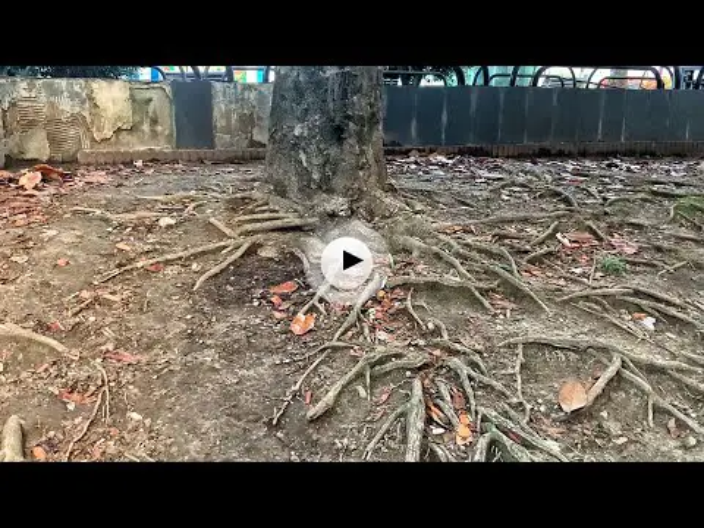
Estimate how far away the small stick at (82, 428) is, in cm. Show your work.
Edges: (105, 390), (64, 460)
True size ≈ 35.6 cm
Apparent size = sqrt((105 - 64)^2 + (460 - 390)^2) = 81 px
Focal length ≈ 640 px
Depth = focal length * true size / apparent size = 640 * 35.6 / 81 = 281.3 cm
